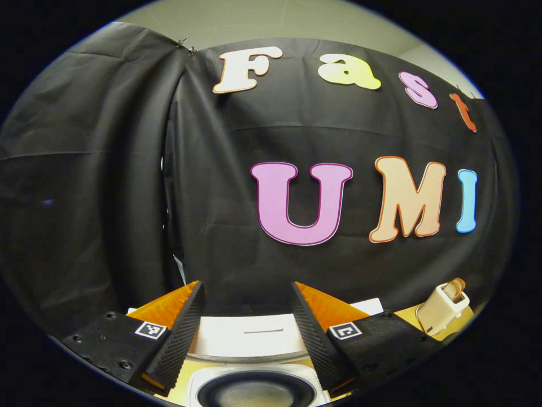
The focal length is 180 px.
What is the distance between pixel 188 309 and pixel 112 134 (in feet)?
1.665

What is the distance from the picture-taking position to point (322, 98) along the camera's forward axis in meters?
0.477

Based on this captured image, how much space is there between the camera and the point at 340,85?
45.5cm

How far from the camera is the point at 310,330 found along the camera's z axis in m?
0.081

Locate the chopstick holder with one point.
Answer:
(444, 308)

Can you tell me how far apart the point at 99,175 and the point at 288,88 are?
0.640 meters

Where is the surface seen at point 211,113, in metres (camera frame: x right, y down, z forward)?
(-0.202, -0.370, 0.546)

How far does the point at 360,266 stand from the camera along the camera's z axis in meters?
0.506

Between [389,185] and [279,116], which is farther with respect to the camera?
[279,116]

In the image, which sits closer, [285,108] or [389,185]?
[389,185]

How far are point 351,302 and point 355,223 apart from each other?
1.106 ft

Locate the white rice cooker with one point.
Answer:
(204, 390)

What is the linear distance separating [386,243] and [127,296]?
0.815 meters

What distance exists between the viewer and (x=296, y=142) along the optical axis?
520mm

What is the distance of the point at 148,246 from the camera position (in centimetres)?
43.2

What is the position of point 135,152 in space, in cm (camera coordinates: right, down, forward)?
(-39.1, -17.8, 40.2)

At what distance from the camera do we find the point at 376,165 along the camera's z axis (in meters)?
0.461

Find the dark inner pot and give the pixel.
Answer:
(255, 391)

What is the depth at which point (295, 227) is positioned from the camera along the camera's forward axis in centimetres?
54.0
